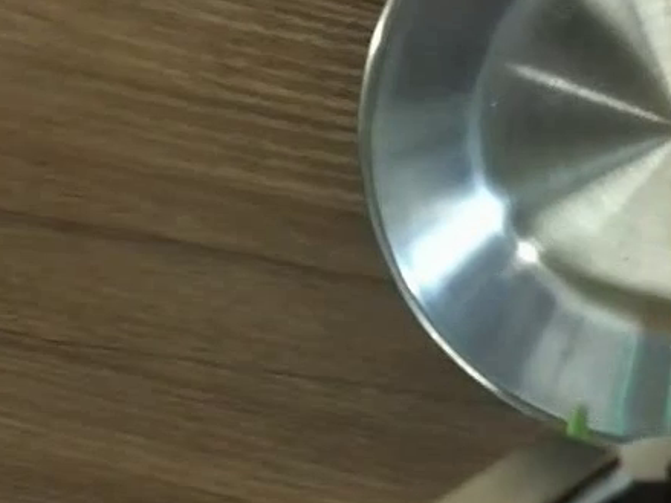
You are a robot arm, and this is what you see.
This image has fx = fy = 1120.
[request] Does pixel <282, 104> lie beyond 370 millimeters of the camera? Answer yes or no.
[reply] No.
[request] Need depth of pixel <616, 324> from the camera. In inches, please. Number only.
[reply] 10.2
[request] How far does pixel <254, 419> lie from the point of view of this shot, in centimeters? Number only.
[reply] 30.5
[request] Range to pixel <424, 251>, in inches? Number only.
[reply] 10.0
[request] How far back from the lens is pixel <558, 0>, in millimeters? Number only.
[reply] 235
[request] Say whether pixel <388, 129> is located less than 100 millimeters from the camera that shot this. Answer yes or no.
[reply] No.
